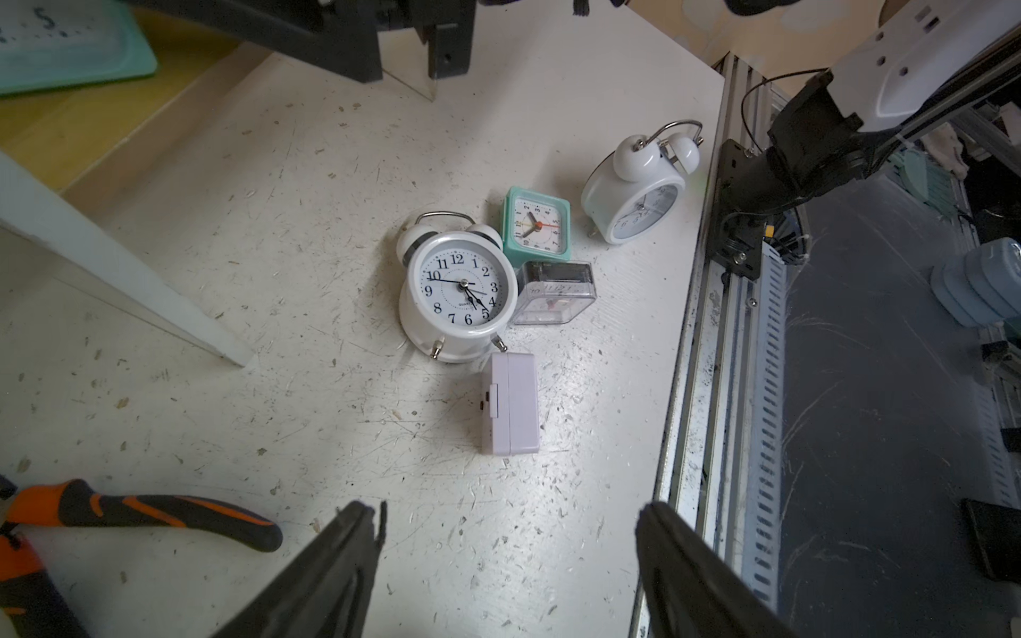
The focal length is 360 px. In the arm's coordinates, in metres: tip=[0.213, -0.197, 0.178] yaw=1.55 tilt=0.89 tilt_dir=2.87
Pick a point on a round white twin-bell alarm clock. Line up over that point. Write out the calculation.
Round white twin-bell alarm clock: pixel (636, 184)
Spot straight below the gripper: (436, 491)
Gap right in the picture ≈ 0.138 m
Gap up in the picture ≈ 0.217 m
Picture right, in the arm's axes = (cos(yaw), sin(yaw)) = (cos(1.55), sin(1.55)) = (0.021, 1.000)
Picture up, in the arm's axes = (-sin(yaw), cos(yaw)) = (-1.000, 0.021)
Move = gap right · picture right + gap up · picture up = 0.138 · (0.021, 1.000) + 0.217 · (-1.000, 0.021) = (-0.214, 0.143) m
Target = tip + move = (0.213, -0.197) + (-0.214, 0.143) = (-0.001, -0.054) m
Distance to move = √((-0.214)² + 0.143²) = 0.257 m
Lined up before moving (within 0.02 m)? 0.257 ≥ 0.02, so no
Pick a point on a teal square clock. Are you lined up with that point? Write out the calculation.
Teal square clock: pixel (536, 216)
Spot straight below the gripper: (436, 491)
Gap right in the picture ≈ 0.071 m
Gap up in the picture ≈ 0.213 m
Picture right, in the arm's axes = (cos(yaw), sin(yaw)) = (cos(1.55), sin(1.55)) = (0.021, 1.000)
Picture up, in the arm's axes = (-sin(yaw), cos(yaw)) = (-1.000, 0.021)
Move = gap right · picture right + gap up · picture up = 0.071 · (0.021, 1.000) + 0.213 · (-1.000, 0.021) = (-0.212, 0.075) m
Target = tip + move = (0.213, -0.197) + (-0.212, 0.075) = (0.001, -0.122) m
Distance to move = √((-0.212)² + 0.075²) = 0.225 m
Lined up (within 0.02 m)? 0.225 ≥ 0.02, so no
